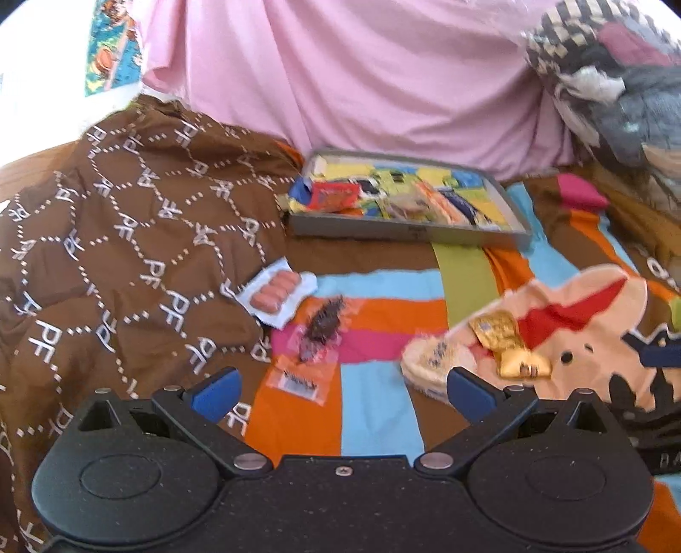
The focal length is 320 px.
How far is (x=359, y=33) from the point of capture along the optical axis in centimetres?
46.6

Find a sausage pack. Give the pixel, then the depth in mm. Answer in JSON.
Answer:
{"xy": [275, 294], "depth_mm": 325}

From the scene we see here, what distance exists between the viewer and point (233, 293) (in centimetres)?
32.2

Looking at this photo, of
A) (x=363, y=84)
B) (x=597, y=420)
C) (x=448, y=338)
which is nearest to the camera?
(x=597, y=420)

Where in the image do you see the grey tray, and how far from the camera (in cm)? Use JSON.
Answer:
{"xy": [404, 234], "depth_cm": 40.7}

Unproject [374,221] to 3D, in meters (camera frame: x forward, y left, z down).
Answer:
(0.393, -0.039, -0.090)

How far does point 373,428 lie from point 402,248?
0.246 metres

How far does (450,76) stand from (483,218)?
0.334m

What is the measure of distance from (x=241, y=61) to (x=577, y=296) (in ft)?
2.226

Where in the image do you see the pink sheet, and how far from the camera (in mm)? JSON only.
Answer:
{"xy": [362, 77], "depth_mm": 509}

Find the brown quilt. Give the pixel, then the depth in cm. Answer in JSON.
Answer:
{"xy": [128, 234], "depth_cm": 29.0}

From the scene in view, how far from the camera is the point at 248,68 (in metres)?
0.468

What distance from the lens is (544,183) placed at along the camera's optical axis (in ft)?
1.440

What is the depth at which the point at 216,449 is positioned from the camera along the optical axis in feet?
0.203

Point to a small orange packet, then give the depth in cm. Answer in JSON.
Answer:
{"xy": [300, 379], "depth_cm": 27.2}

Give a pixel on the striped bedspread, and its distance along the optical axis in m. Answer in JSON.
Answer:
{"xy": [383, 426], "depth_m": 0.237}

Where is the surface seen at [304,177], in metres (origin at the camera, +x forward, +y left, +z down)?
(0.492, 0.065, -0.189)

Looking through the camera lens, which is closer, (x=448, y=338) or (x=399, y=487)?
(x=399, y=487)

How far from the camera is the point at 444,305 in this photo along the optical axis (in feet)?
1.181

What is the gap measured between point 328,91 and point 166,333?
508mm

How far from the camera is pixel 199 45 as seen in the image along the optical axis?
0.425 m

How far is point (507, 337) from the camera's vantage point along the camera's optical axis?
0.321 metres

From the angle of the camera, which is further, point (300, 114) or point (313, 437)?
point (300, 114)
